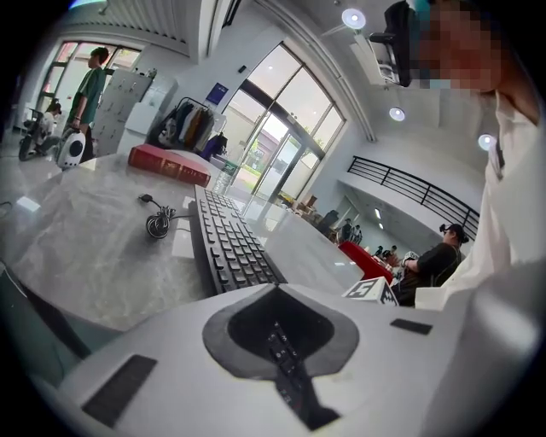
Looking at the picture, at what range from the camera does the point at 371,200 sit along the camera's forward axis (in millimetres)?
4282

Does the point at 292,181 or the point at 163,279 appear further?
the point at 292,181

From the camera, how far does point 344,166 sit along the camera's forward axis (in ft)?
15.512

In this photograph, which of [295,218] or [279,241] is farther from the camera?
[295,218]

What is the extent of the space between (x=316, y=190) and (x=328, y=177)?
72.2 centimetres

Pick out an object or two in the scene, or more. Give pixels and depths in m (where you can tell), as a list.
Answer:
- coiled cable (158,224)
- red book (170,164): 0.323 m

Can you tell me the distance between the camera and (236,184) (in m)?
3.555

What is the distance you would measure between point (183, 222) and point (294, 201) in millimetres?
4446

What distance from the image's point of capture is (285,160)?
3.903 metres

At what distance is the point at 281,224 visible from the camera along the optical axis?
57.7cm

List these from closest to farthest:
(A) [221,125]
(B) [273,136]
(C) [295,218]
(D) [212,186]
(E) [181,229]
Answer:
(E) [181,229] → (D) [212,186] → (C) [295,218] → (A) [221,125] → (B) [273,136]

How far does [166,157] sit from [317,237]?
32.34 inches

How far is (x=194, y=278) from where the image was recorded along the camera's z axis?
0.145 m

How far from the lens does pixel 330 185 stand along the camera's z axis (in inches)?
194.60

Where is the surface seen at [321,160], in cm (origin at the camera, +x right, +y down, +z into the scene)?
(173.0, -228.0, 443.8)

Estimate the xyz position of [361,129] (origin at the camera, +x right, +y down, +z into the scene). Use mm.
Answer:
(3570, -3795, 4104)

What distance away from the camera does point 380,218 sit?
17.521 feet

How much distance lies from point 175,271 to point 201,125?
290.0 cm
